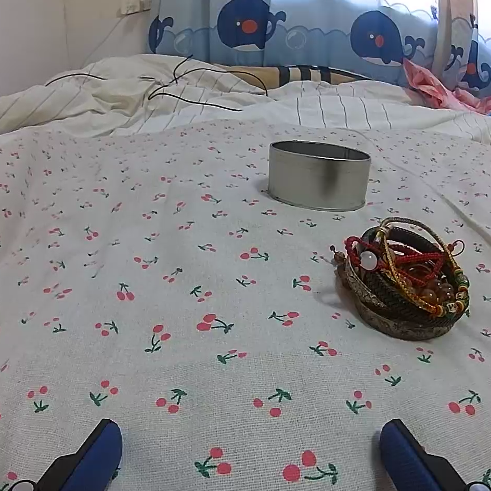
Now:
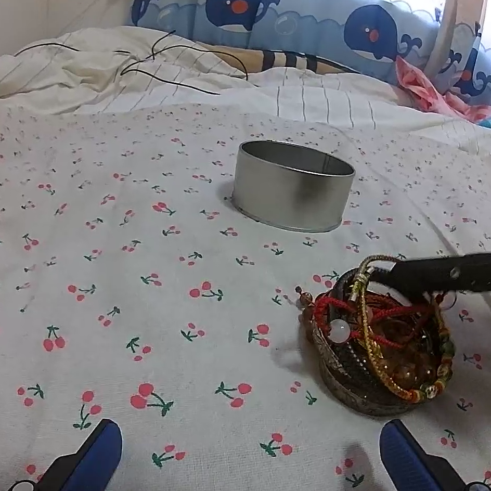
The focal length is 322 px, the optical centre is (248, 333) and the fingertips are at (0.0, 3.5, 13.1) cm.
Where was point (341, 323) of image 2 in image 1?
[369, 254]
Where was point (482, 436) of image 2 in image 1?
out of view
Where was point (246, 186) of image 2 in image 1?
[279, 178]
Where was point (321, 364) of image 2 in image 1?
[357, 302]
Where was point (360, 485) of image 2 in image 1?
[398, 383]
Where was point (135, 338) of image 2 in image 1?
[197, 287]
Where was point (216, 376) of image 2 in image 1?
[268, 308]
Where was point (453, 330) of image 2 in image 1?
[468, 273]
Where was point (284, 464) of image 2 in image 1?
[330, 363]
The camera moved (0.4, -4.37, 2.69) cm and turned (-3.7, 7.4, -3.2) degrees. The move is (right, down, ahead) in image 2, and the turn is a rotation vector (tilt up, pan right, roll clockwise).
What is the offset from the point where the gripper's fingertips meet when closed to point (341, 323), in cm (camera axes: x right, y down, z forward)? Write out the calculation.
Match in image 1: (369, 254)
Lens distortion: too large to triangulate
Depth by eye ≈ 13.5 cm
Right of the camera = (x − centre x) × depth / focal length = (341 − 248) × 13.5 / 322 = 3.9 cm
Down from the camera = (y − centre y) × depth / focal length = (323 − 333) × 13.5 / 322 = -0.4 cm
From the fingertips = (right, down, depth) − fingertips = (3.9, -0.4, 13.5) − (0.0, 3.5, 13.1) = (3.9, -3.9, 0.4) cm
Is that point where the fingertips would close? no
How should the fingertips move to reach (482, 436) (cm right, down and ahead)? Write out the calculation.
Match in image 1: out of view, so can't triangulate
Depth by eye ≈ 13.1 cm
Right of the camera ≈ 12.5 cm
Down from the camera ≈ 5.5 cm
From the fingertips = (right, down, depth) − fingertips = (12.5, 5.5, 13.1) − (0.0, 3.5, 13.1) = (12.5, 2.0, 0.0) cm
Is that point where the fingertips would close? no
